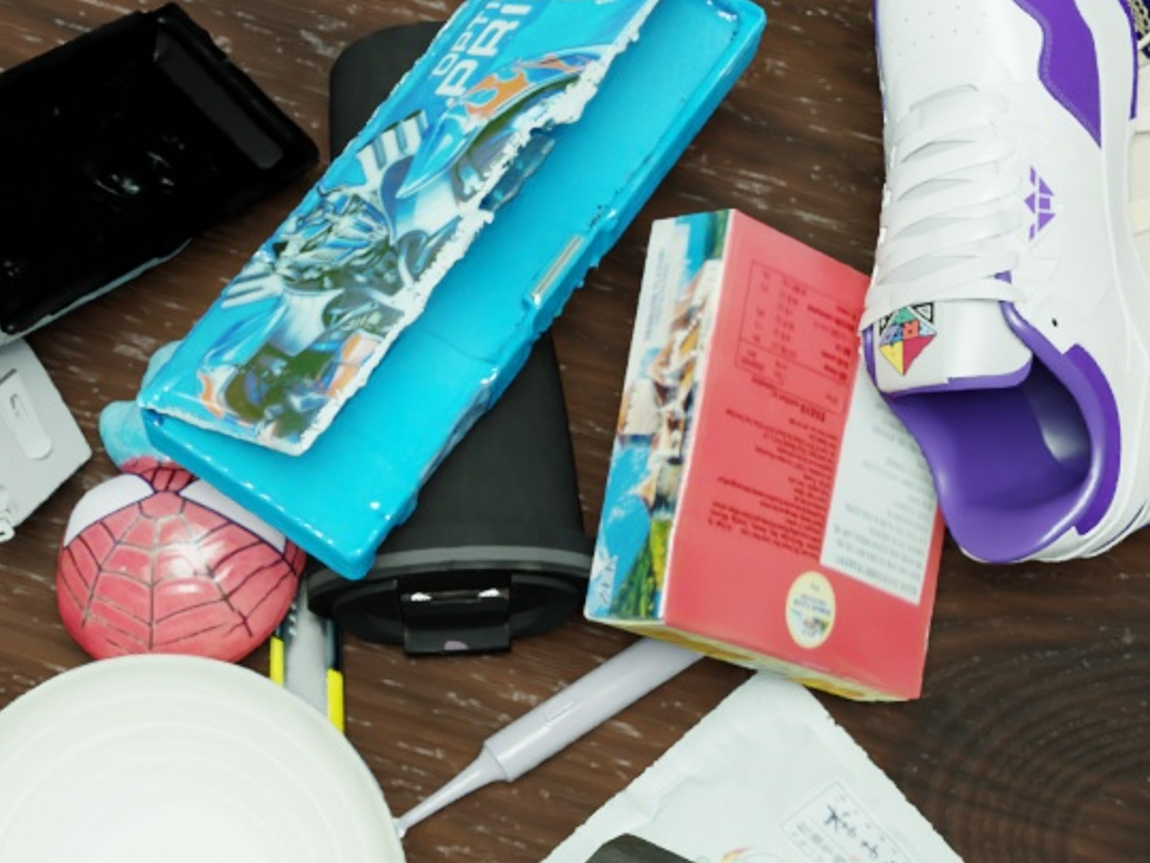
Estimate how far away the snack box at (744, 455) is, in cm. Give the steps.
Edges: (750, 217), (753, 669)
Actual size parallel to the image plane ~ 16.1 cm
Size in the image = sqrt((753 - 750)**2 + (669 - 217)**2) = 452 px
Focal length ~ 1950 px
Distance from the camera = focal length * actual size / size in the image = 1950 * 16.1 / 452 = 69.5 cm
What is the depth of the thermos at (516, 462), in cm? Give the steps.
Edges: (437, 22), (413, 655)
Actual size parallel to the image plane ~ 23.1 cm
Size in the image = sqrt((437 - 413)**2 + (655 - 22)**2) = 633 px
Distance from the camera = focal length * actual size / size in the image = 1950 * 23.1 / 633 = 71.2 cm
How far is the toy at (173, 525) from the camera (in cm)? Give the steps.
Edges: (132, 401), (132, 656)
Actual size parallel to the image plane ~ 9.4 cm
Size in the image = 656 - 401 = 255 px
Distance from the camera = focal length * actual size / size in the image = 1950 * 9.4 / 255 = 71.9 cm
